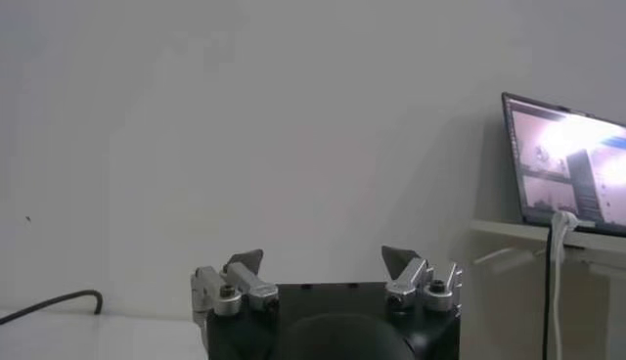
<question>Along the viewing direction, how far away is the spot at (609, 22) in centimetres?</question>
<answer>75.4 cm</answer>
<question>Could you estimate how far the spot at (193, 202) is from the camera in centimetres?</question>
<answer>52.7 cm</answer>
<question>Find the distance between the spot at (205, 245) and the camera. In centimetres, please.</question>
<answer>52.8 cm</answer>
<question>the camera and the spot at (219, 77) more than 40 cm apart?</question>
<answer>Yes</answer>
